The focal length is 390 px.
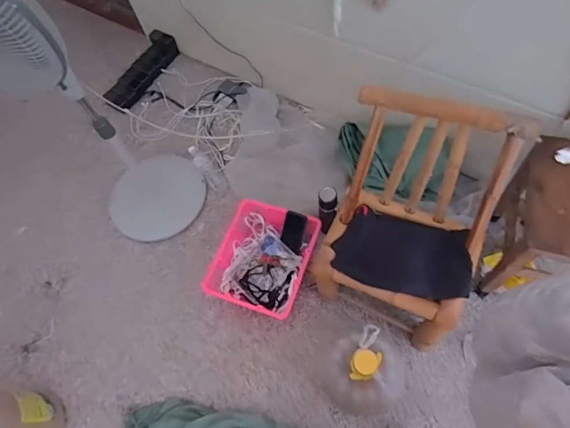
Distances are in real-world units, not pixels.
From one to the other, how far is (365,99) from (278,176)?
2.300 feet

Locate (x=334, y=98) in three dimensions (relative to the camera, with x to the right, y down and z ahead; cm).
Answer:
(21.1, -49.2, 168.0)

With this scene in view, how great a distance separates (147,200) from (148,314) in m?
0.44

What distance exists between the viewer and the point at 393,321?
4.262 feet

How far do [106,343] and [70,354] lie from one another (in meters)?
0.13

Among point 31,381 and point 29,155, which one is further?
point 29,155

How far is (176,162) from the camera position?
158.0 cm

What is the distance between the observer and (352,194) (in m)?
1.09

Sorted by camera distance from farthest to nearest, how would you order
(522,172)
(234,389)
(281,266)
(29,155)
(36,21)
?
(29,155)
(281,266)
(234,389)
(522,172)
(36,21)

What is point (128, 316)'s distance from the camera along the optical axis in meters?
1.40

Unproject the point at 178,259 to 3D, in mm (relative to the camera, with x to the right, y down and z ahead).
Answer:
(-398, 172, 1476)

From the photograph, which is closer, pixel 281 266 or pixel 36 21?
pixel 36 21

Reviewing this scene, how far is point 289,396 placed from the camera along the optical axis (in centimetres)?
123.1

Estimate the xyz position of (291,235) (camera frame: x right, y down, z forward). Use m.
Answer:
(0.024, 0.078, 1.418)

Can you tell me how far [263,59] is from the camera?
66.91 inches

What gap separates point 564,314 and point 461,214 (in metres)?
1.05

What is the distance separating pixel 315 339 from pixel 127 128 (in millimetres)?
1227

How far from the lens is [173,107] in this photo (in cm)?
183.2

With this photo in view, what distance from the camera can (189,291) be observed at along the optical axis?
141.4cm

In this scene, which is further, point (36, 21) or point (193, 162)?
point (193, 162)

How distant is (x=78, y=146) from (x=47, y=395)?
105.9 centimetres

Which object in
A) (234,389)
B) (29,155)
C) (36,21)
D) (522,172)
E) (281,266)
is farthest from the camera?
(29,155)

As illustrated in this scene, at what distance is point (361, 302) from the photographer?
1.32m
